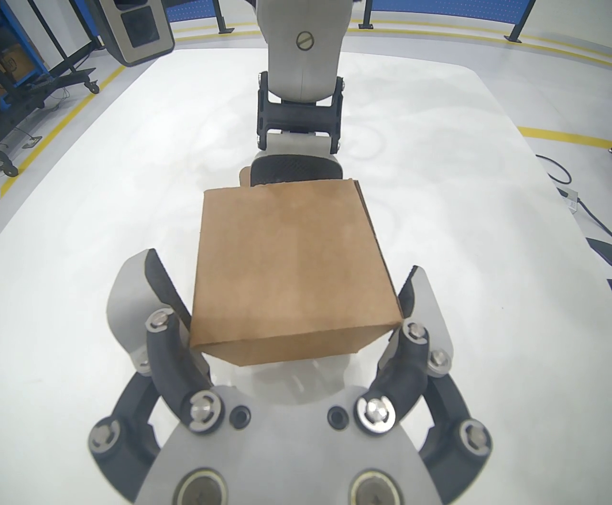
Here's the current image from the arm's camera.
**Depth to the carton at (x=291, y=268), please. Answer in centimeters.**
roughly 9.7 centimeters

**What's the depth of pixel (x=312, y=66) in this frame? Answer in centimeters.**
roughly 11.5 centimeters

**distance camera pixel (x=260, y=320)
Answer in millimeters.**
roughly 86 millimeters

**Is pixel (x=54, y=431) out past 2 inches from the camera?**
yes

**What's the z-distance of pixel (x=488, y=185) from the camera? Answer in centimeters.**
roughly 23.7 centimeters

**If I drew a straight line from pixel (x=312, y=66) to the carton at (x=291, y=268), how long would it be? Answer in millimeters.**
roughly 107 millimeters

